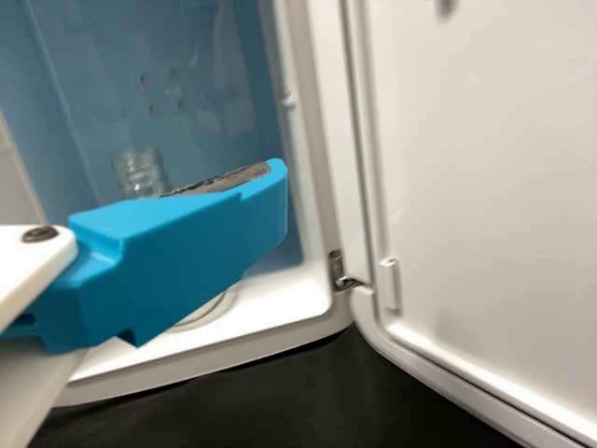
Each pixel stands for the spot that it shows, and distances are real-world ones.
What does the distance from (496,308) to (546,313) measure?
2.4 centimetres

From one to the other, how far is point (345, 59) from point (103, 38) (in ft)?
0.97

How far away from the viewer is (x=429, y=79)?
0.19 metres

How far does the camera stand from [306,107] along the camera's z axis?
0.857 ft

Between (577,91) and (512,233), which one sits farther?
(512,233)

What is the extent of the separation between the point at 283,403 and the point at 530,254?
18.2 cm

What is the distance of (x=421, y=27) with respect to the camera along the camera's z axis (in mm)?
188

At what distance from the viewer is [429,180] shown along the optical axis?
21.2 centimetres

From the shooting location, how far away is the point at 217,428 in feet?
0.88

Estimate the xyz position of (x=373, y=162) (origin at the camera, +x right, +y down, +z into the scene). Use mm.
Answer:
(46, -36, 236)

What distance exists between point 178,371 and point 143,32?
32.6 centimetres

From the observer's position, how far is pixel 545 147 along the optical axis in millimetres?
162

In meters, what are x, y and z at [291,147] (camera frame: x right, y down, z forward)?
(-0.002, -0.061, 0.317)

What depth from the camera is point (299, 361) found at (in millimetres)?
309

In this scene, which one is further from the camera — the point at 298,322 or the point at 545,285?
the point at 298,322

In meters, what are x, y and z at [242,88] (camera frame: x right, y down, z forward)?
(-0.056, -0.149, 0.444)

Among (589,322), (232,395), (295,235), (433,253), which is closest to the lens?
(589,322)

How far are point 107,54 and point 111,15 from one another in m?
0.04

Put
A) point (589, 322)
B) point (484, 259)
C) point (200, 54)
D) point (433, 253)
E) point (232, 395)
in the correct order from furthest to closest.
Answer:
point (200, 54) → point (232, 395) → point (433, 253) → point (484, 259) → point (589, 322)

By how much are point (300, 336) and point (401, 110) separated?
0.19 metres

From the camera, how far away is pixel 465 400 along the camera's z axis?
9.32 inches

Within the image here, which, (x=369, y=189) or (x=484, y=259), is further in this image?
(x=369, y=189)

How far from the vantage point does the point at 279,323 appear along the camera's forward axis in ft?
1.03
